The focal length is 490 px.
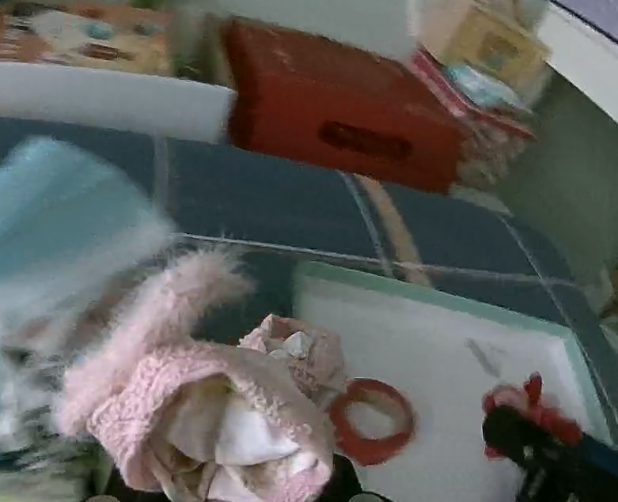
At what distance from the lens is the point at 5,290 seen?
5.01 inches

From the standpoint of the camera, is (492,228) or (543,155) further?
(543,155)

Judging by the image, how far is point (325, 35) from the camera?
799 millimetres

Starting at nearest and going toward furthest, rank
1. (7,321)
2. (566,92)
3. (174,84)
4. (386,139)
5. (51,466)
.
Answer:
(7,321) → (51,466) → (174,84) → (386,139) → (566,92)

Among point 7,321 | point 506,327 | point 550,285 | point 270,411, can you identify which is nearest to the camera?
point 270,411

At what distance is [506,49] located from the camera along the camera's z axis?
2.560 ft

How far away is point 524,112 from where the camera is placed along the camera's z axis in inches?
30.69

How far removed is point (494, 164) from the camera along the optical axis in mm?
839

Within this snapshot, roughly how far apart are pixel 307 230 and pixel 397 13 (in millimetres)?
579

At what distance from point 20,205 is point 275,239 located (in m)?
0.272

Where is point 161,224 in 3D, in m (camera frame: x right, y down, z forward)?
(-0.057, -0.011, 0.185)

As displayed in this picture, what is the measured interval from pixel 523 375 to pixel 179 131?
1.384 ft

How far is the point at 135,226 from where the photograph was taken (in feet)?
0.578

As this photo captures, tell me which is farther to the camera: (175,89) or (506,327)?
(175,89)

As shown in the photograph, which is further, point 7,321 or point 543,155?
point 543,155

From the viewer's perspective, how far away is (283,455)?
3.27 inches

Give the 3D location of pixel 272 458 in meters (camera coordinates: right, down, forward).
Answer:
(-0.006, 0.038, 0.083)

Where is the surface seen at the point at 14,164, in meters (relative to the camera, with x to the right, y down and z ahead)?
(-0.108, -0.035, 0.157)

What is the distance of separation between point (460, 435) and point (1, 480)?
11.56 inches

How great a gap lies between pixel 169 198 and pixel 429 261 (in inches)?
9.86

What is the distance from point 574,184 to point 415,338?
1.116m

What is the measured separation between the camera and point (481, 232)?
1.839 ft

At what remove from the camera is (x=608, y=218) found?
1387 millimetres
